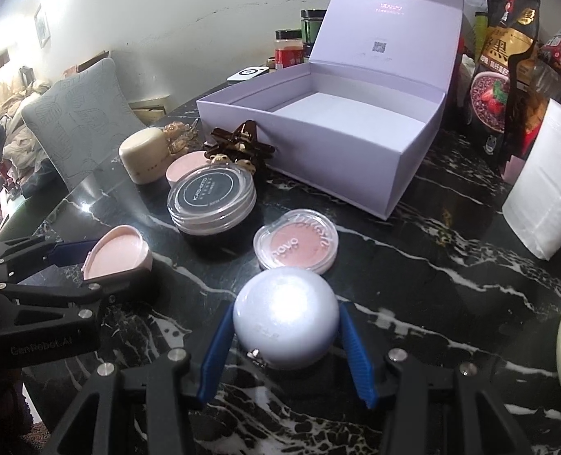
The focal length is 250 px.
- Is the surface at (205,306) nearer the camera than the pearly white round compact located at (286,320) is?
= nope
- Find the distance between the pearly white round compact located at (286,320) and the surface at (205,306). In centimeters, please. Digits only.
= 7.1
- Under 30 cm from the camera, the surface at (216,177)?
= yep
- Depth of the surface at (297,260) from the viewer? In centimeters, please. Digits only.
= 15.2
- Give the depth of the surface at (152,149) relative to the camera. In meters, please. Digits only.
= 0.223
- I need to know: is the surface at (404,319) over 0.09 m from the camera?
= yep
